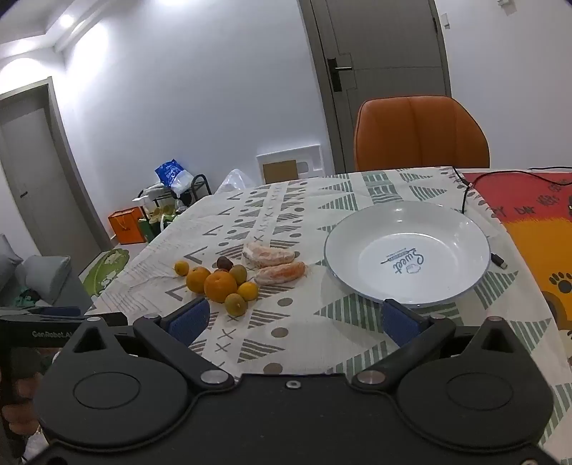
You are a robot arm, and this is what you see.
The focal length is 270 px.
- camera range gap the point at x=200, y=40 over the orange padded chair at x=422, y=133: 0.66 m
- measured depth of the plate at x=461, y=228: 0.30 m
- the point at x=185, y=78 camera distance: 1.60 m
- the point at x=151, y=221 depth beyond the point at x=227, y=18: 0.74 m
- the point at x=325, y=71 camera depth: 1.48 m
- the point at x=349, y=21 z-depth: 1.26 m
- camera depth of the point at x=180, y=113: 1.76 m
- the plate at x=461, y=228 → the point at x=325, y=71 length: 1.57 m
